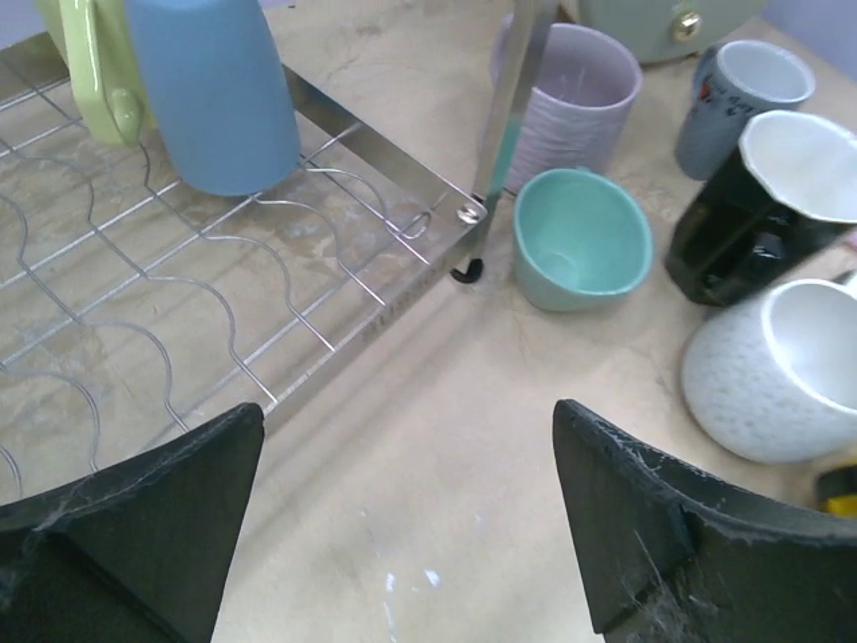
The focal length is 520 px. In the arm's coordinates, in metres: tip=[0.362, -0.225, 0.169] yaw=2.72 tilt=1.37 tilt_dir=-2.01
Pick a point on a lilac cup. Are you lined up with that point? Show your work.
Lilac cup: pixel (591, 77)
Where the gripper would land if lowered straight down: (388, 518)
Error right in the image ≈ 0.136 m
Error up in the image ≈ 0.302 m
Image right, in the arm's axes = (cos(yaw), sin(yaw)) = (cos(2.72), sin(2.72)) = (-0.912, 0.409)
Image up, in the arm's axes = (-sin(yaw), cos(yaw)) = (-0.409, -0.912)
Move = error right × image right + error up × image up = 0.136 × (-0.912, 0.409) + 0.302 × (-0.409, -0.912) = (-0.248, -0.220) m
New position = tip + move = (0.362, -0.225) + (-0.248, -0.220) = (0.114, -0.445) m
Distance to move = √((-0.248)² + (-0.220)²) = 0.332 m
Lined up (within 0.02 m)? 0.332 ≥ 0.02, so no
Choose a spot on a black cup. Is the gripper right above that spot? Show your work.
Black cup: pixel (742, 235)
Where the gripper would land if lowered straight down: (388, 518)
Error right in the image ≈ 0.193 m
Error up in the image ≈ 0.139 m
Image right, in the arm's axes = (cos(yaw), sin(yaw)) = (cos(2.72), sin(2.72)) = (-0.912, 0.409)
Image up, in the arm's axes = (-sin(yaw), cos(yaw)) = (-0.409, -0.912)
Move = error right × image right + error up × image up = 0.193 × (-0.912, 0.409) + 0.139 × (-0.409, -0.912) = (-0.233, -0.048) m
New position = tip + move = (0.362, -0.225) + (-0.233, -0.048) = (0.129, -0.273) m
Distance to move = √((-0.233)² + (-0.048)²) = 0.238 m
Lined up (within 0.02 m)? 0.238 ≥ 0.02, so no
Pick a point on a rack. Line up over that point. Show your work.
Rack: pixel (162, 304)
Where the gripper would land if lowered straight down: (388, 518)
Error right in the image ≈ -0.145 m
Error up in the image ≈ 0.123 m
Image right, in the arm's axes = (cos(yaw), sin(yaw)) = (cos(2.72), sin(2.72)) = (-0.912, 0.409)
Image up, in the arm's axes = (-sin(yaw), cos(yaw)) = (-0.409, -0.912)
Move = error right × image right + error up × image up = -0.145 × (-0.912, 0.409) + 0.123 × (-0.409, -0.912) = (0.082, -0.171) m
New position = tip + move = (0.362, -0.225) + (0.082, -0.171) = (0.444, -0.396) m
Distance to move = √(0.082² + (-0.171)²) = 0.190 m
Lined up before the move (within 0.02 m)? 0.190 ≥ 0.02, so no
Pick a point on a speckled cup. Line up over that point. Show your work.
Speckled cup: pixel (769, 371)
Where the gripper would land if lowered straight down: (388, 518)
Error right in the image ≈ 0.184 m
Error up in the image ≈ 0.056 m
Image right, in the arm's axes = (cos(yaw), sin(yaw)) = (cos(2.72), sin(2.72)) = (-0.912, 0.409)
Image up, in the arm's axes = (-sin(yaw), cos(yaw)) = (-0.409, -0.912)
Move = error right × image right + error up × image up = 0.184 × (-0.912, 0.409) + 0.056 × (-0.409, -0.912) = (-0.191, 0.024) m
New position = tip + move = (0.362, -0.225) + (-0.191, 0.024) = (0.171, -0.201) m
Distance to move = √((-0.191)² + 0.024²) = 0.193 m
Lined up before the move (within 0.02 m)? 0.193 ≥ 0.02, so no
